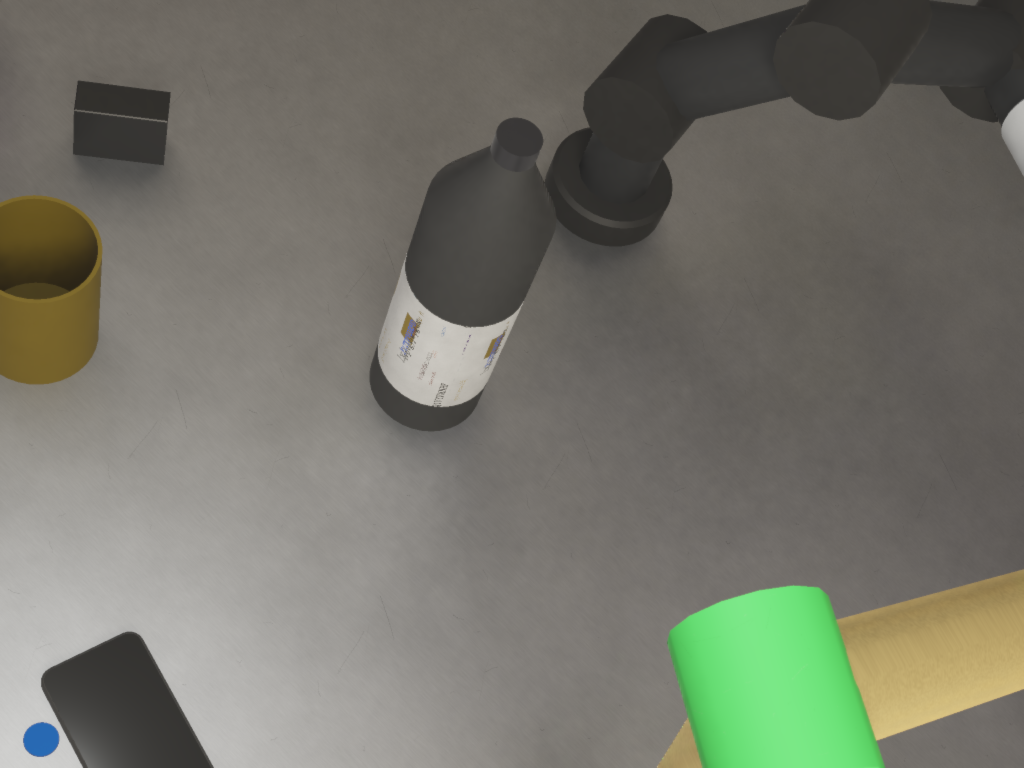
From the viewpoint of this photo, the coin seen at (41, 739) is 1.10 meters away.
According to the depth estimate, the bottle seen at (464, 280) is 1.10 meters from the camera.
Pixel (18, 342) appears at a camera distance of 1.17 meters.
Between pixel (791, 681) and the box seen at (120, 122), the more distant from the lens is the box seen at (120, 122).
